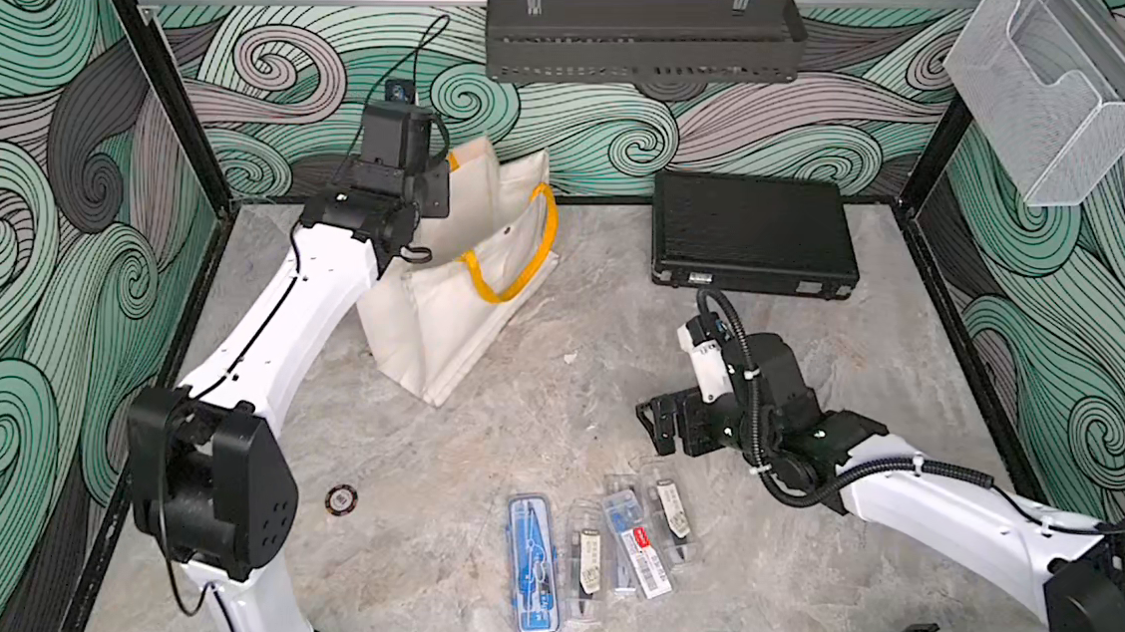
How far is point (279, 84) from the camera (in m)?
1.11
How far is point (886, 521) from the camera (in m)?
0.58
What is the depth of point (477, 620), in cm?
81.2
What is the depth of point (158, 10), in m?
1.00
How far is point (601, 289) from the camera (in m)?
1.12
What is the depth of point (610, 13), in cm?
97.2
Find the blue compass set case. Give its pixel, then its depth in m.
(533, 544), 0.851 m
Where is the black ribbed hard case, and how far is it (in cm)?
(698, 217), 114.3 cm
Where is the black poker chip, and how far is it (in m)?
(342, 499), 0.901 m
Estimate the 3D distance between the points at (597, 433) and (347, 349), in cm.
37.9
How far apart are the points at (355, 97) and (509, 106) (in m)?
0.24
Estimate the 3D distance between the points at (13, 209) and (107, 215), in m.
0.17
